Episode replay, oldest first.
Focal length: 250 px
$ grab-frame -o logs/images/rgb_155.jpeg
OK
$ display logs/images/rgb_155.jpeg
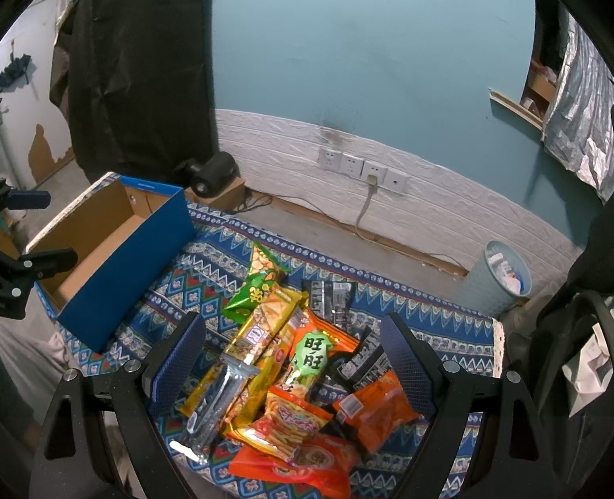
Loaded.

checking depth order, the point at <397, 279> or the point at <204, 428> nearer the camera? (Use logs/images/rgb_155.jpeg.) The point at <204, 428>.
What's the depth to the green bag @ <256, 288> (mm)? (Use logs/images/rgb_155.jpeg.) Around 335 mm.
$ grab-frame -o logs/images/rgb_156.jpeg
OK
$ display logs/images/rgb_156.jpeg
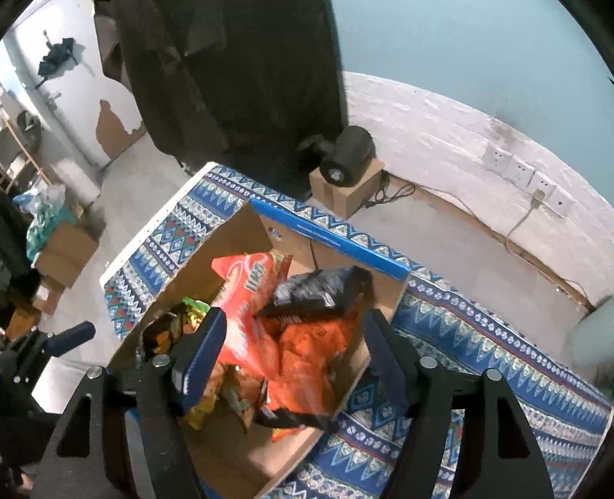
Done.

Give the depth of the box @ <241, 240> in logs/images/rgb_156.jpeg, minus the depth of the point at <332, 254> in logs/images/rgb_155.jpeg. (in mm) -633 mm.
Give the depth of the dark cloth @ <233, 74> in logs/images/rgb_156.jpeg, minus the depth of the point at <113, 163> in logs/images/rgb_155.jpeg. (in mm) -208 mm.
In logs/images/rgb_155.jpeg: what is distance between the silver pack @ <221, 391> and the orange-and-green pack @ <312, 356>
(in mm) Around 117 mm.
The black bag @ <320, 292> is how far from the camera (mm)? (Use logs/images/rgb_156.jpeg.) Around 209 mm.
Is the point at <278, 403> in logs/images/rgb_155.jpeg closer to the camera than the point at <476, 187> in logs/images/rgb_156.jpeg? Yes.
